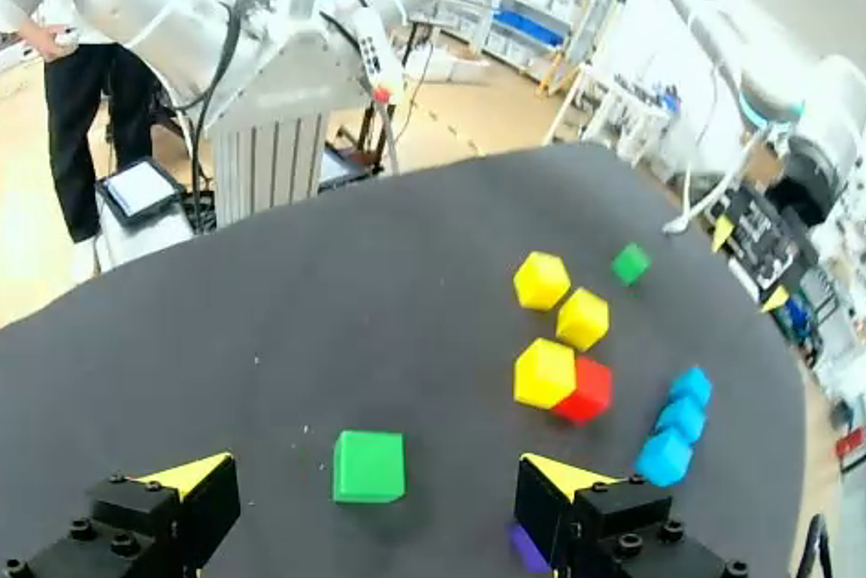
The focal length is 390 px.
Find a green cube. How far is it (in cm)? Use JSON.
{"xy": [369, 457], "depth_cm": 17.0}
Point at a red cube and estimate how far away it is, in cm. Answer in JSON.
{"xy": [589, 400], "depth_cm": 22.6}
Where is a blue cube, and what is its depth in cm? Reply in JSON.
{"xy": [666, 455], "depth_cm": 21.5}
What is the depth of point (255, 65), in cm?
41.4
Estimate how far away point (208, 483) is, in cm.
8.8
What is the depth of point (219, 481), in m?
0.094
